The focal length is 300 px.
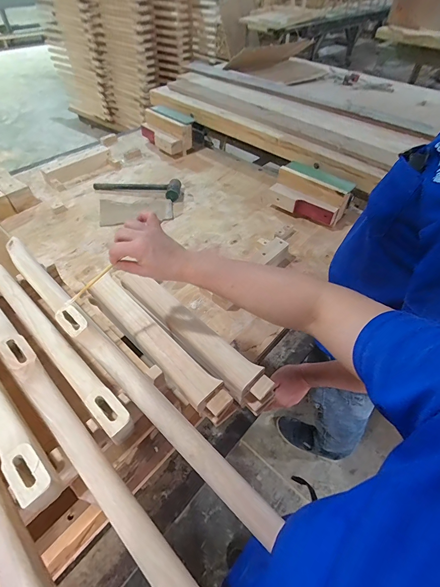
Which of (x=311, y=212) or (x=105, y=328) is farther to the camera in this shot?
(x=311, y=212)

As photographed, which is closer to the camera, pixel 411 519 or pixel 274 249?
pixel 411 519

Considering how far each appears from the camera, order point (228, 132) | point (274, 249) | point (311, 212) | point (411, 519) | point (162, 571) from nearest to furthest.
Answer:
point (411, 519)
point (162, 571)
point (274, 249)
point (311, 212)
point (228, 132)

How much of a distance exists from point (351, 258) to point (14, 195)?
1.06 meters

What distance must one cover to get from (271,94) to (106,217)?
987 mm

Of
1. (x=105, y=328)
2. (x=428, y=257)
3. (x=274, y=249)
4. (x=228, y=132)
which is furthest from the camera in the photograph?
(x=228, y=132)

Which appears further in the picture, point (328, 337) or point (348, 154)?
point (348, 154)

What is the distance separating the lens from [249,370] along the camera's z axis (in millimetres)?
507

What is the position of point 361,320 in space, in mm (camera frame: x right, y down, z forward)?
(153, 30, 326)

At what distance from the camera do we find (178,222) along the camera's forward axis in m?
1.04

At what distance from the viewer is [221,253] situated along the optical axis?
3.089 feet

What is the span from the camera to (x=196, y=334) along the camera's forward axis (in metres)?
0.55

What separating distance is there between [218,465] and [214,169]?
1.15 meters

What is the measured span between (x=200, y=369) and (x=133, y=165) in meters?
1.06

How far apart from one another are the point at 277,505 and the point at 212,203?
1.18m

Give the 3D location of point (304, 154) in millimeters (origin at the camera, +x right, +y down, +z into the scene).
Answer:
(303, -498, 1086)

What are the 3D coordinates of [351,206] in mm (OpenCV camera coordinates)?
(496, -327, 1141)

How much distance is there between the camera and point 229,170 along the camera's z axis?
1.27 meters

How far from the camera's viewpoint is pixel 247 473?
1225 millimetres

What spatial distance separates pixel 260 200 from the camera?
111.2 centimetres

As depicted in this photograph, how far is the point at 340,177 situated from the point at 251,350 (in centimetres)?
67.8

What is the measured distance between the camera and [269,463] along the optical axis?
1237 mm

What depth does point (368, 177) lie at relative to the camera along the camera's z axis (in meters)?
0.99
